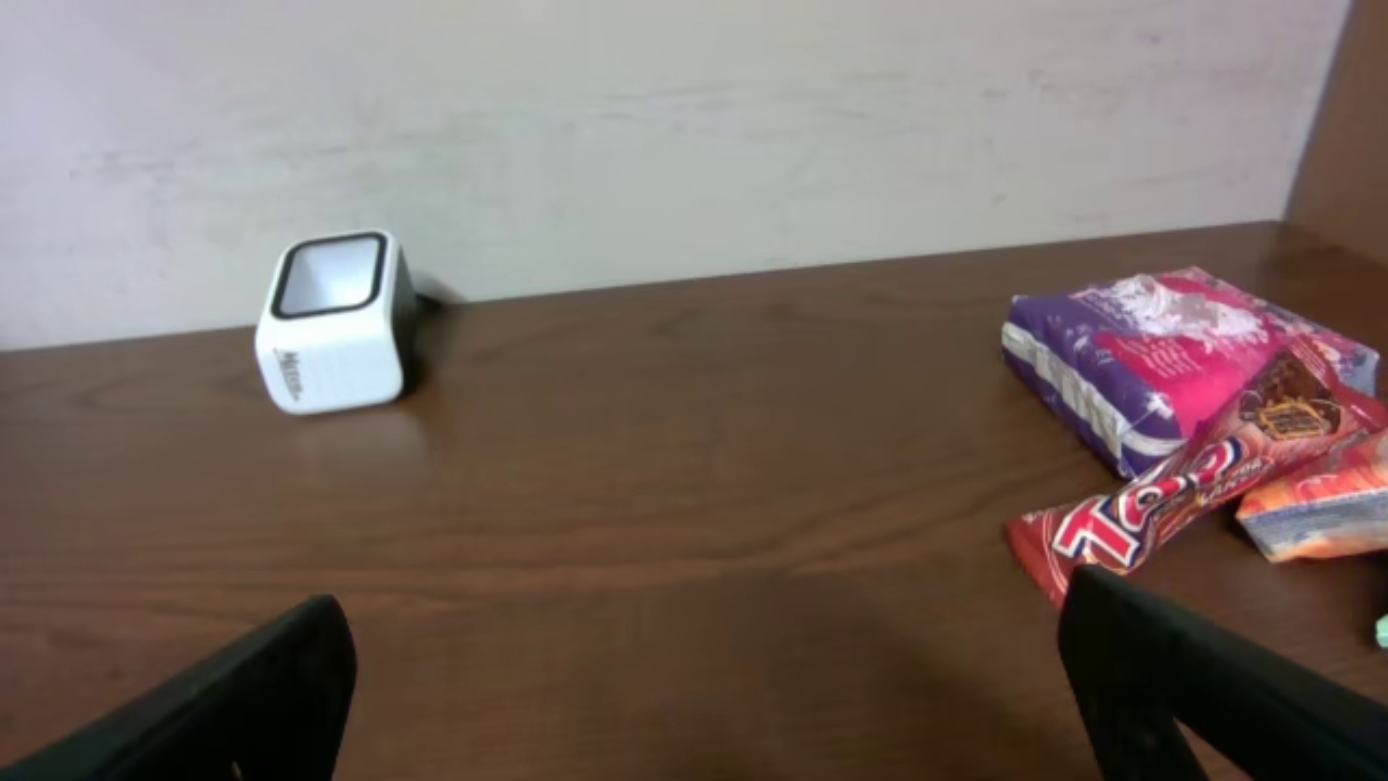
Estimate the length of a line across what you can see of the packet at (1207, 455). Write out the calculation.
Physical size ≈ 16.6 cm
Edge pixels: (1020, 563), (1338, 381)
Apparent size = √((1338 − 1020)² + (563 − 381)²) = 366 px
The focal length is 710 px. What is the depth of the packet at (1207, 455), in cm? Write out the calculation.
Depth = focal length × physical size / apparent size = 710 × 16.6 / 366 = 32.2 cm
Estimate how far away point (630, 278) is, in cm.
61.2
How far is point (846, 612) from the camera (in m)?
0.302
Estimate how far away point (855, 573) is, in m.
0.319
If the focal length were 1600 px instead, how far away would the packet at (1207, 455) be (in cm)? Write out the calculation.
Depth = focal length × physical size / apparent size = 1600 × 16.6 / 366 = 72.6 cm
